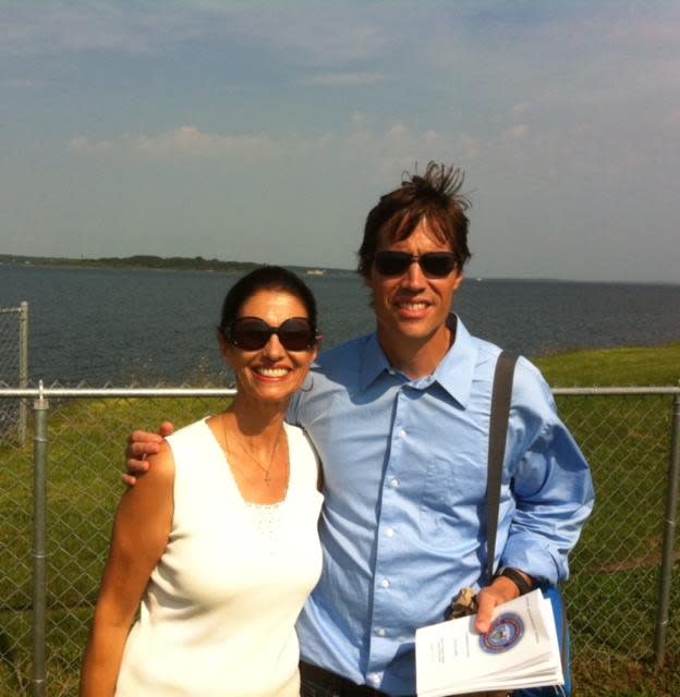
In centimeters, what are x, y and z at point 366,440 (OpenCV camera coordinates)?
(8, 28, 258)

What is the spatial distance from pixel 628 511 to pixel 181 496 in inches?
270

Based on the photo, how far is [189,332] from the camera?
122ft

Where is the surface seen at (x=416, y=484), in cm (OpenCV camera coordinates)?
(23, 41, 252)

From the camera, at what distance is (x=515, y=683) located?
2.24 metres

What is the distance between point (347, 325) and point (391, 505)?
35735 mm

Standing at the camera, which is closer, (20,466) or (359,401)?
(359,401)

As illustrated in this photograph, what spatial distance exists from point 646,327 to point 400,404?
59935 mm

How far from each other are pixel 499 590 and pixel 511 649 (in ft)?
0.61

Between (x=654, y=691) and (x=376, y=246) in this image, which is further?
(x=654, y=691)

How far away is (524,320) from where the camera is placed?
5881 cm

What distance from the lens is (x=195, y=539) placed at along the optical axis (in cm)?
225

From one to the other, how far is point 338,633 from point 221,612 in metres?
0.48

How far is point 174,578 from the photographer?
2.26m

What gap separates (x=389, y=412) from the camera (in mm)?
2574

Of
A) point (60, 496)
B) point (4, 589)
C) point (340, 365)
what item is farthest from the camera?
point (60, 496)

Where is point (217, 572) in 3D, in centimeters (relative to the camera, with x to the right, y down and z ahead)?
(-33, 60, 224)

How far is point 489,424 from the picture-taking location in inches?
99.0

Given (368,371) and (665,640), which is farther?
(665,640)

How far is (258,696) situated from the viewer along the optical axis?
2.35 meters

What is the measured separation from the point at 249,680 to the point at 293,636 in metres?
0.20

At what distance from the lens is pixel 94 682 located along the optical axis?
2.31 metres

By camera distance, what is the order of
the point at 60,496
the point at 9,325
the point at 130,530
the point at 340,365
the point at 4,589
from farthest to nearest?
the point at 9,325, the point at 60,496, the point at 4,589, the point at 340,365, the point at 130,530
